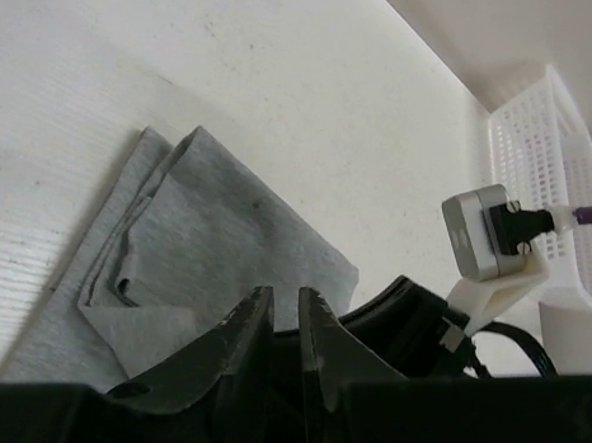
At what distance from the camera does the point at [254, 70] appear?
About 39.7 centimetres
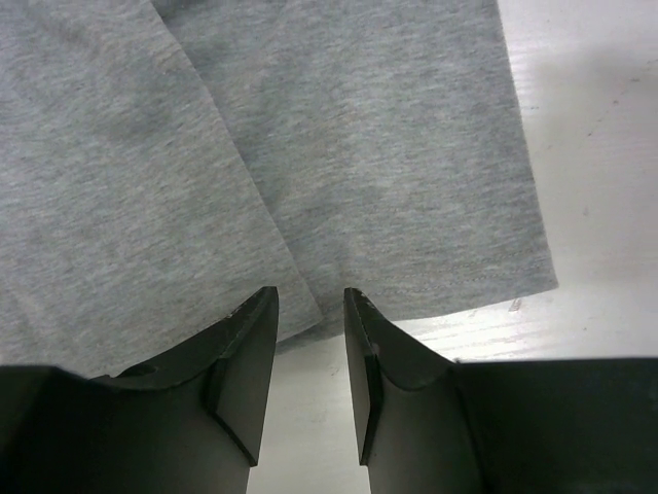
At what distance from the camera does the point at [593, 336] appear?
About 17.6 centimetres
